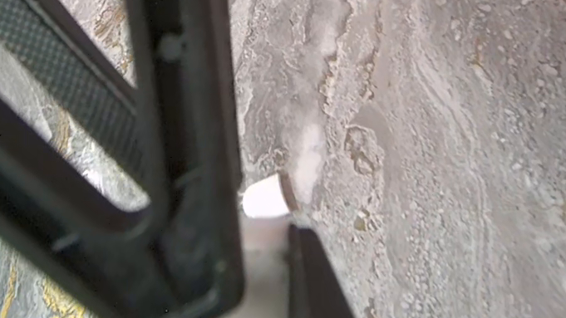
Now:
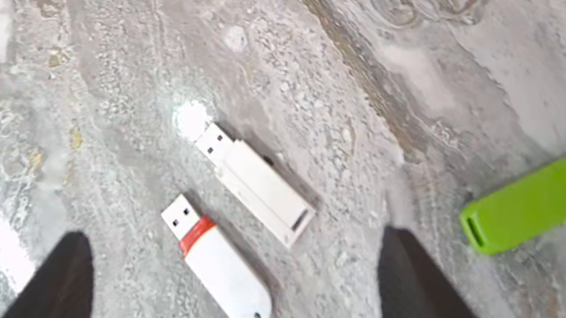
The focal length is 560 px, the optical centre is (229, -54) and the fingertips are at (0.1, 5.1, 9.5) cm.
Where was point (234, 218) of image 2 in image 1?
out of view
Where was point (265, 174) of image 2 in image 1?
out of view
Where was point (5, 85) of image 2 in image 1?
[305, 229]
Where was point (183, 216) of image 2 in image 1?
out of view
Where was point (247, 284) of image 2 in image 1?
out of view
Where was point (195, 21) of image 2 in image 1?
[528, 245]
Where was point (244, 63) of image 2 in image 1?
out of view
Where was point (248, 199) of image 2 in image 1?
out of view
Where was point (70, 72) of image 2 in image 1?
[375, 244]
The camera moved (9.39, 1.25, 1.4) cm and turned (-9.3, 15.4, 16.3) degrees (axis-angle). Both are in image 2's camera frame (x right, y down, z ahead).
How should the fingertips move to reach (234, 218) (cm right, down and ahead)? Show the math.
Same point in image 1: out of view, so can't triangulate
Depth by eye ~ 23.5 cm
Right of the camera ~ 0.2 cm
Down from the camera ~ 10.7 cm
From the fingertips = (right, down, depth) - fingertips = (0.2, 10.7, 23.5) - (0.1, 5.1, 9.5) = (0.1, 5.6, 14.0) cm
Would closing now pinch that exact spot? no
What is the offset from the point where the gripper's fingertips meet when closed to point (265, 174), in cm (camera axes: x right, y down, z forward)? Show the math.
Same point in image 1: out of view, so can't triangulate
Depth by eye ~ 23.1 cm
Right of the camera ~ 1.5 cm
Down from the camera ~ 8.8 cm
From the fingertips = (right, down, depth) - fingertips = (1.5, 8.8, 23.1) - (0.1, 5.1, 9.5) = (1.4, 3.7, 13.6) cm
Would closing now pinch that exact spot? no
